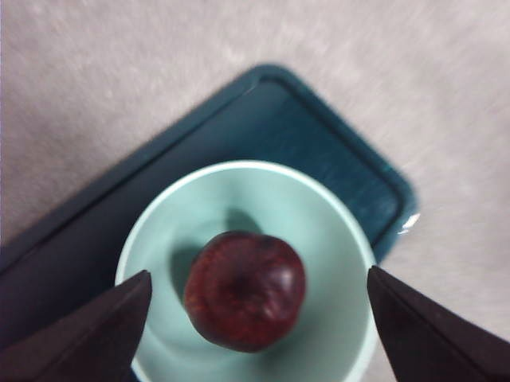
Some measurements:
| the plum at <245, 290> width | 62 millimetres. |
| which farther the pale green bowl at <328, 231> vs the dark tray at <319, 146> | The dark tray. |
